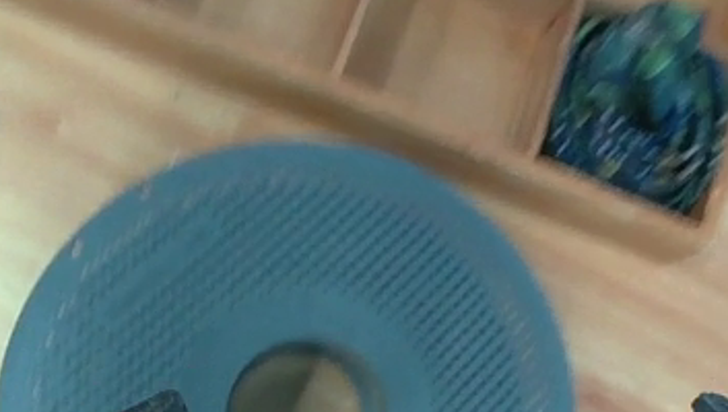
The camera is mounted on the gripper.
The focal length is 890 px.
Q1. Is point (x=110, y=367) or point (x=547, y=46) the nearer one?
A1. I'd say point (x=110, y=367).

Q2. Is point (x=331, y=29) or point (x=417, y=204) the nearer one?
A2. I'd say point (x=417, y=204).

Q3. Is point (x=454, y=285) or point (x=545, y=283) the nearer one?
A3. I'd say point (x=454, y=285).

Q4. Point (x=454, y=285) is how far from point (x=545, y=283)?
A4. I'd say 3.5 inches.

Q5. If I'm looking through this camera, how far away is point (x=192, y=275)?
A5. The depth is 12.4 inches.

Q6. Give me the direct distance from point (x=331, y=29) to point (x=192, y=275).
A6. About 5.8 inches, straight-line.

